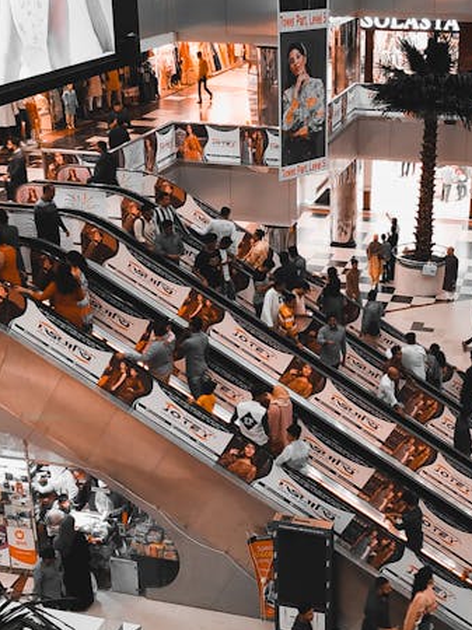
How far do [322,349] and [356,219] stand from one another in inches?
468

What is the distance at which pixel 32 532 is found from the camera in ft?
36.2

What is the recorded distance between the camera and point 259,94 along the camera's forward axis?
18.0m

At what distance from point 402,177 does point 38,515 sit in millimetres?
20569

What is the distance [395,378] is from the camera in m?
12.3

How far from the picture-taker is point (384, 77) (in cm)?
2464

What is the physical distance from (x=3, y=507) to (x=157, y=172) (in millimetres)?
8251

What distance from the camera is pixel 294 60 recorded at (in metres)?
16.1

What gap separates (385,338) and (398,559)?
6.18 m

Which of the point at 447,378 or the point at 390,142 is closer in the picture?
the point at 447,378

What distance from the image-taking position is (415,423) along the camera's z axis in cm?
1192

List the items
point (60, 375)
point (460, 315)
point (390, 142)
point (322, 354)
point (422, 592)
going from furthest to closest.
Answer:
1. point (390, 142)
2. point (460, 315)
3. point (322, 354)
4. point (60, 375)
5. point (422, 592)

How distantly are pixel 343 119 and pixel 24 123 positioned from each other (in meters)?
7.10

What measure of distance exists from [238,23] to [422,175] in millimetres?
5211

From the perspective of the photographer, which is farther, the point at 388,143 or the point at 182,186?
the point at 388,143

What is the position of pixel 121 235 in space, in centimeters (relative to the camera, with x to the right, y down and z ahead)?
(-158, -111, 1300)

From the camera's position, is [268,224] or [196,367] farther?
[268,224]

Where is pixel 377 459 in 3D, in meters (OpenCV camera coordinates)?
(1.65, 1.68, 10.64)

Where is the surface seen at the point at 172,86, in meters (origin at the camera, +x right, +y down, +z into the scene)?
(-1.80, -6.62, 26.62)

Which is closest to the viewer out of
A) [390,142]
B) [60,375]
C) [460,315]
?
[60,375]

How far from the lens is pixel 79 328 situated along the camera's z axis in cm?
1036

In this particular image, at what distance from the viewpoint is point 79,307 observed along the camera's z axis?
37.5 feet

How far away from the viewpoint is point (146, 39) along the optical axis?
54.6ft
